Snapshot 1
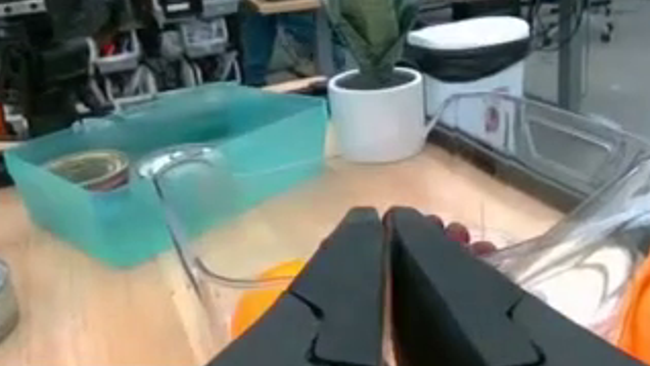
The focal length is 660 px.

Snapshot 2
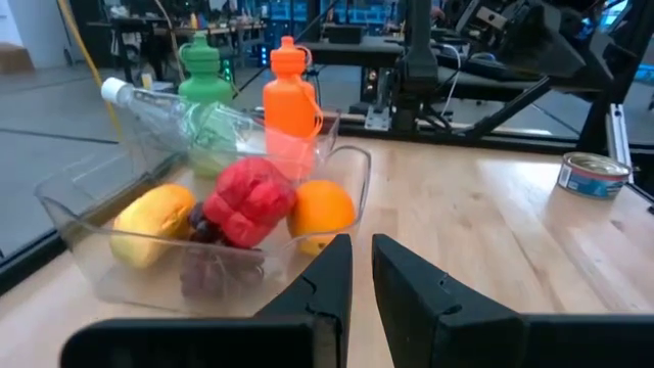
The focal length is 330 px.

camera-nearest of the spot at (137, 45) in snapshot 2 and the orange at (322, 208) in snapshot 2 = The orange at (322, 208) in snapshot 2.
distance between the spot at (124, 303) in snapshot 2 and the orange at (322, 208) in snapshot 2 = 19.7cm.
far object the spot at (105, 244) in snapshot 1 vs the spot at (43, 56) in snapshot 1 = The spot at (43, 56) in snapshot 1.
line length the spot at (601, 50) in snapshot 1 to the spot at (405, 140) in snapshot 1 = 384.8cm.
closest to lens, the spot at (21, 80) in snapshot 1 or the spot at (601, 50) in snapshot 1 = The spot at (21, 80) in snapshot 1.
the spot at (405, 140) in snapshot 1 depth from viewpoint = 64.8cm.
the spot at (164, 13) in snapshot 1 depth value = 57.7cm.
